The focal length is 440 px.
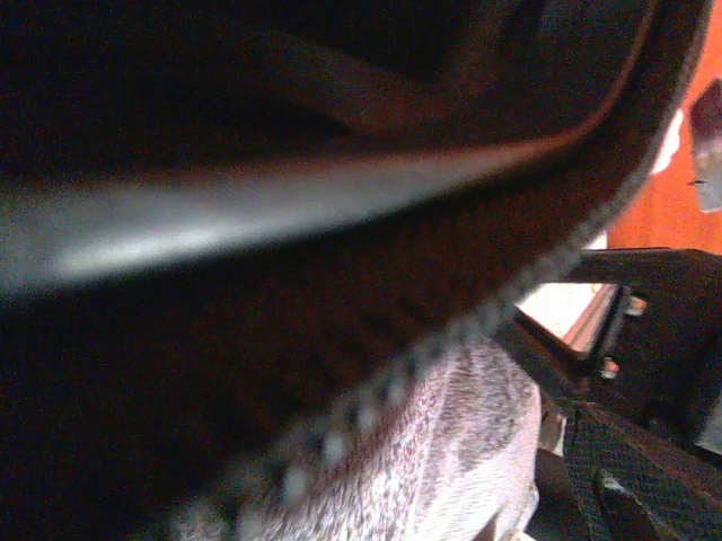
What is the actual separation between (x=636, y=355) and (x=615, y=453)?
0.075 meters

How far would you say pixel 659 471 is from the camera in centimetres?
6.4

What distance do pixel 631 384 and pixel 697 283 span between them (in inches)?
1.43

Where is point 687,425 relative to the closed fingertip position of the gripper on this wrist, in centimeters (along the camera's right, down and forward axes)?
(9.2, 1.2, 2.9)

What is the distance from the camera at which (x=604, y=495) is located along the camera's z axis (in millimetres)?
81

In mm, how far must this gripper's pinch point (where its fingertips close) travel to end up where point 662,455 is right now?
53

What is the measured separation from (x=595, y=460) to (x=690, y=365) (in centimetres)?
7.0

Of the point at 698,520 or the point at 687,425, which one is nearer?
the point at 698,520

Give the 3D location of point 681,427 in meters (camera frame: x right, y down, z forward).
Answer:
(0.093, 0.046, 0.126)

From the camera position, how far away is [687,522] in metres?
0.059

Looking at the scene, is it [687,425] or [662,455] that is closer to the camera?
[662,455]

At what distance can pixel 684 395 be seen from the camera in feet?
0.419

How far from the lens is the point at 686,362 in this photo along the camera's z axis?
5.04 inches

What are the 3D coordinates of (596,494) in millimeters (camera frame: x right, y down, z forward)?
(44, 43, 82)

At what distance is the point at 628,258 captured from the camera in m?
0.138

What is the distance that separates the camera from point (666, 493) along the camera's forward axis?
0.207 feet

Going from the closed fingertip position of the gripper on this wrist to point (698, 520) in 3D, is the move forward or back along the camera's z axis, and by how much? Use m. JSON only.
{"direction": "back", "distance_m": 0.038}

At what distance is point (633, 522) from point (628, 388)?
0.069 m

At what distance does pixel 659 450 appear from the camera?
0.067 m

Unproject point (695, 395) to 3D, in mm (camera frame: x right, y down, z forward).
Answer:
(96, 36, 125)

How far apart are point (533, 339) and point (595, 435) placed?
0.082 m

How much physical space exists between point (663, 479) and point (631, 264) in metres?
0.090

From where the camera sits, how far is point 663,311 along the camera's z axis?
13.1 cm
